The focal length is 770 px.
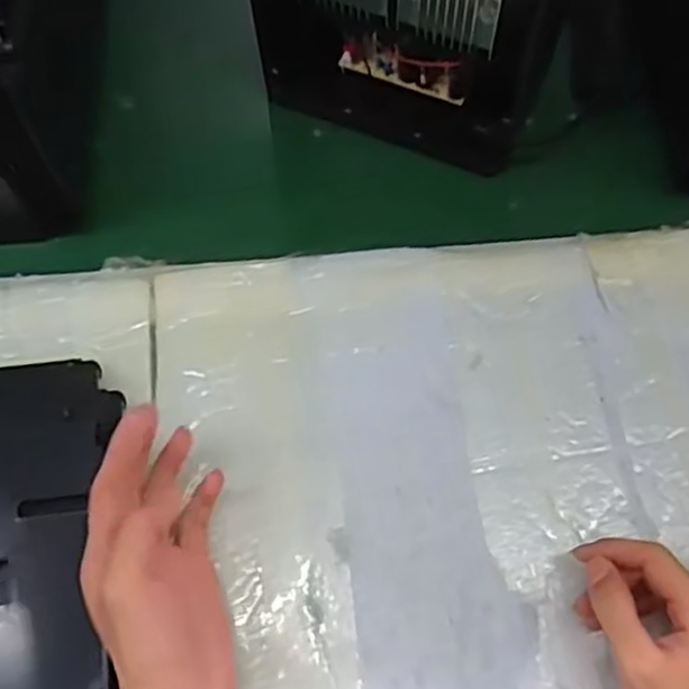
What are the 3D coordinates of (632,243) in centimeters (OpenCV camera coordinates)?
(19.7, -7.0, 51.1)

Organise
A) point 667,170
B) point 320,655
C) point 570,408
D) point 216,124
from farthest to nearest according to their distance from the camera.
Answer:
point 216,124, point 667,170, point 570,408, point 320,655

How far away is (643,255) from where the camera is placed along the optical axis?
0.507 meters

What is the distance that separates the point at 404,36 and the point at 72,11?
23.0 cm

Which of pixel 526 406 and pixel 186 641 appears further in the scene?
pixel 526 406

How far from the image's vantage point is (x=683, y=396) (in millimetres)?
469

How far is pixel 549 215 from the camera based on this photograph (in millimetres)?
548

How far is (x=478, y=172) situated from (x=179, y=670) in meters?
0.375

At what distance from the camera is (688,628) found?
0.364 metres

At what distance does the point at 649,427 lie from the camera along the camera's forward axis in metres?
0.464

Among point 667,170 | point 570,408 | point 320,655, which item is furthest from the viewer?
point 667,170

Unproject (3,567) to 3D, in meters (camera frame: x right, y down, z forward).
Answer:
(-0.174, 0.114, 0.408)

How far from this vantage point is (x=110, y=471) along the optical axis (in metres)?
0.403

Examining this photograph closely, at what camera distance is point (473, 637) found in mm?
422

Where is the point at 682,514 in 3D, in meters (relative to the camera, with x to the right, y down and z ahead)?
(0.201, 0.100, 0.444)

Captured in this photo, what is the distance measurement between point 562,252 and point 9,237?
1.196 ft

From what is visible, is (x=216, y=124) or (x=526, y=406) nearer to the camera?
(x=526, y=406)

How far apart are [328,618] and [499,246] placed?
0.856 feet

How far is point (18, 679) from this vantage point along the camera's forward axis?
15.44 inches

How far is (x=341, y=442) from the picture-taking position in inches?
18.25

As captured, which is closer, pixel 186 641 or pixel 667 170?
pixel 186 641

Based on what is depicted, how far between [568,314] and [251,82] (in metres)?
0.311

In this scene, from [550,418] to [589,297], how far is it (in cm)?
8.9
